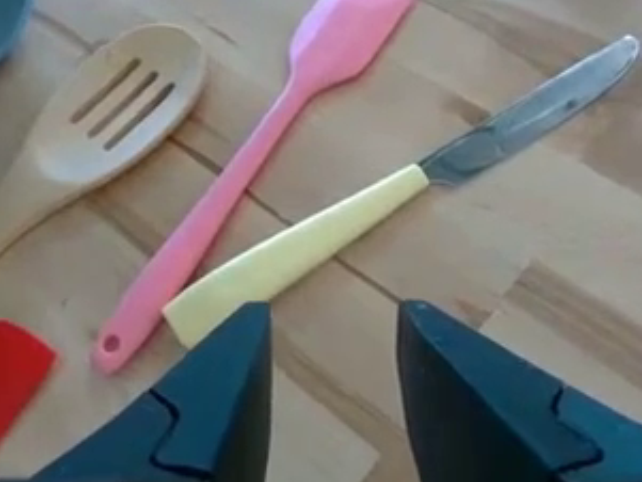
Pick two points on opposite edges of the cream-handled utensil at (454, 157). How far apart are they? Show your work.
Physical span ≈ 21.4 cm
Edges: (171, 327), (638, 48)
Apparent span = √((638 − 171)² + (327 − 48)²) = 544 px
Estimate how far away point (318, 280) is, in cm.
25.5
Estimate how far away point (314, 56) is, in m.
0.30
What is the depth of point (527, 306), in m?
0.24
